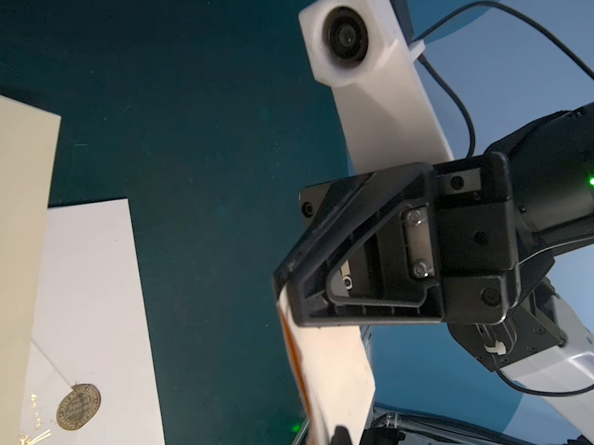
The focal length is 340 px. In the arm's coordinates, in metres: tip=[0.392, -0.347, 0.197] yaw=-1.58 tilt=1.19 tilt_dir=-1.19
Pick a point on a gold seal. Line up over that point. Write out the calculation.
Gold seal: pixel (78, 407)
Where the gripper would land: (313, 425)
Gap right in the picture ≈ 0.036 m (measured parallel to the ground, though from here the point appears left of the landing spot)
Gap up in the picture ≈ -0.058 m (measured parallel to the ground, though from here the point appears above the landing spot)
Picture right, in the arm's axes = (cos(yaw), sin(yaw)) = (cos(-1.58), sin(-1.58)) = (-0.009, -1.000)
Picture up, in the arm's axes = (-sin(yaw), cos(yaw)) = (1.000, -0.009)
Move = gap right × picture right + gap up × picture up = 0.036 × (-0.009, -1.000) + (-0.058) × (1.000, -0.009) = (-0.058, -0.035) m
Goal = tip + move = (0.392, -0.347) + (-0.058, -0.035) = (0.334, -0.382) m
Distance to move = √((-0.058)² + (-0.035)²) = 0.068 m
Lined up already (within 0.02 m)? 0.068 ≥ 0.02, so no
